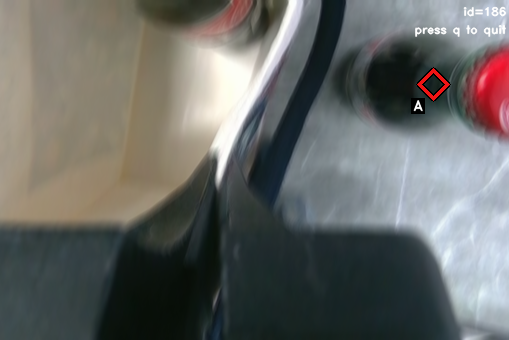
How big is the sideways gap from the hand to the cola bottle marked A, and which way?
Right by 3.1 in
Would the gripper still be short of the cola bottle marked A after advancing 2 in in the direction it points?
No
